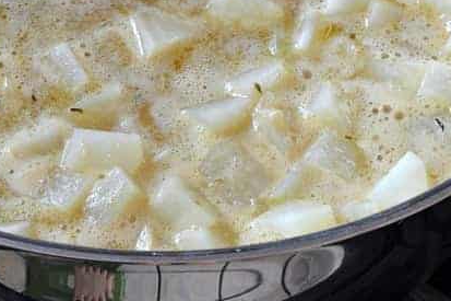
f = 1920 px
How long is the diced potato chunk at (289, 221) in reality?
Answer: 3 cm.
